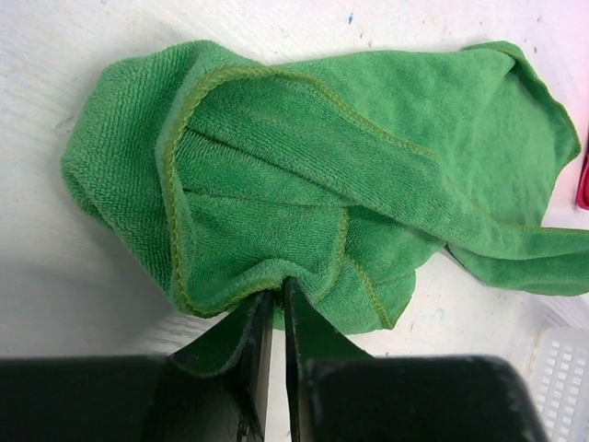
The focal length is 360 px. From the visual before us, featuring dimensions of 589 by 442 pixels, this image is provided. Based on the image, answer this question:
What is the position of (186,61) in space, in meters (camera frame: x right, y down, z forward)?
(-0.039, -0.055, 0.121)

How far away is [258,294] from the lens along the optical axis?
0.126 metres

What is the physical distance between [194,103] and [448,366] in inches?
4.29

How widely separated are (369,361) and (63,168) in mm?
112

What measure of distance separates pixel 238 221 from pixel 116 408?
4.20 inches

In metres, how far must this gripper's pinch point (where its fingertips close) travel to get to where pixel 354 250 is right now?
0.048

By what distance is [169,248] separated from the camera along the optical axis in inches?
4.87

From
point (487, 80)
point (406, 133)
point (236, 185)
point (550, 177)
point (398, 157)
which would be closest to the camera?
point (236, 185)

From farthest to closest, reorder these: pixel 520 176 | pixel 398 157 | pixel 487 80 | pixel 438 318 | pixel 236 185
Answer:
pixel 520 176 > pixel 438 318 > pixel 487 80 > pixel 398 157 > pixel 236 185

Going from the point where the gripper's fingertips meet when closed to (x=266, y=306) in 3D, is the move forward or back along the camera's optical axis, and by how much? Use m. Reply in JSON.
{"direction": "back", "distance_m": 0.028}

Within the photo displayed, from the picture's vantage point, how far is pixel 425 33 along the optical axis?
22.8cm

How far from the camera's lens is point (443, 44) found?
0.789 ft

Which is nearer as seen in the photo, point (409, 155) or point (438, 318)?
point (409, 155)

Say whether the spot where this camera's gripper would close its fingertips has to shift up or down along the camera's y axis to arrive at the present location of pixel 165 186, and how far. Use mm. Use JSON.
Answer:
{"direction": "up", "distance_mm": 37}

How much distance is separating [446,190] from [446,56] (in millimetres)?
90

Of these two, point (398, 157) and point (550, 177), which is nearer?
point (398, 157)

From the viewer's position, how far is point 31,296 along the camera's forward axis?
0.115 metres

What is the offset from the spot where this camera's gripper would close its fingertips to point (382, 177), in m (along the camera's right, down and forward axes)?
(0.047, -0.046, 0.021)

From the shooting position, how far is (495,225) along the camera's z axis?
0.263 metres

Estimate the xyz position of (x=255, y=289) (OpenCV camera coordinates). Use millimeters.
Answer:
(-16, 23, 127)

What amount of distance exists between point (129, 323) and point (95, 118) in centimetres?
7.5

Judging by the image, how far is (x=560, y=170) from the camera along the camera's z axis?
1.257 ft

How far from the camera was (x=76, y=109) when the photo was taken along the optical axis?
0.117 meters

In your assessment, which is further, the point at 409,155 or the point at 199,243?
the point at 409,155

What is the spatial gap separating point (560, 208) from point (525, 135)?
164 mm

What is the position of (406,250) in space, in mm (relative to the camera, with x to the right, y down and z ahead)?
(58, 14, 197)

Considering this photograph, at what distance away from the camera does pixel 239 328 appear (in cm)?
9.5
